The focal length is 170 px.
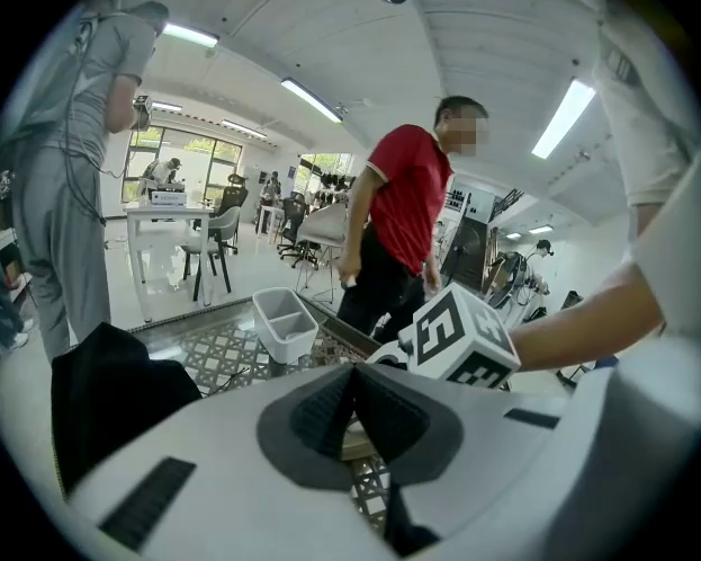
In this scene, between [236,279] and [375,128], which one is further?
[375,128]

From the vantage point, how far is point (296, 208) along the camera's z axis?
2.70m

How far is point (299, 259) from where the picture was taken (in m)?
2.71

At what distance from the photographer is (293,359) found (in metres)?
0.31

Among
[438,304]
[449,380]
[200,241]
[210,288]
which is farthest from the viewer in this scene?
[210,288]

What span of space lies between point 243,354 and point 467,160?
3953mm

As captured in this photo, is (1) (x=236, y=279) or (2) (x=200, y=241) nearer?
(2) (x=200, y=241)

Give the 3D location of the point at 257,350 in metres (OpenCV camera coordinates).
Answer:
(-0.186, 0.142, 0.301)

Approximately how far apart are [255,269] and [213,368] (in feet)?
7.19

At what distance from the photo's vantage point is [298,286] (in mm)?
2059

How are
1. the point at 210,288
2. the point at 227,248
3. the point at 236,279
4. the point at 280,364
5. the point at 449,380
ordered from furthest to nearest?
the point at 227,248 → the point at 236,279 → the point at 210,288 → the point at 280,364 → the point at 449,380

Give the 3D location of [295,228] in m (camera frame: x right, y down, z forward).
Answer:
(-0.965, -0.918, 2.813)

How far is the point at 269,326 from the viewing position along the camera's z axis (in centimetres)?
26.9

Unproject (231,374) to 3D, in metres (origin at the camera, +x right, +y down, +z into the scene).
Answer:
(-0.203, 0.162, 0.233)

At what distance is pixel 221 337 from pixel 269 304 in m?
0.12

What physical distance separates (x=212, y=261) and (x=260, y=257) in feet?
3.50

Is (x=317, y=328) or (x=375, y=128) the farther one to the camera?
(x=375, y=128)

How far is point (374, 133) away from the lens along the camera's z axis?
281.0 cm

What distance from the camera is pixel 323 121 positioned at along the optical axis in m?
2.67

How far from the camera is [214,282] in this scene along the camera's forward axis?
60.46 inches

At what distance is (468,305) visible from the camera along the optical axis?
4.59 inches

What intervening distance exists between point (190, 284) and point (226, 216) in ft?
2.60

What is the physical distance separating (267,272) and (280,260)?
21.91 inches
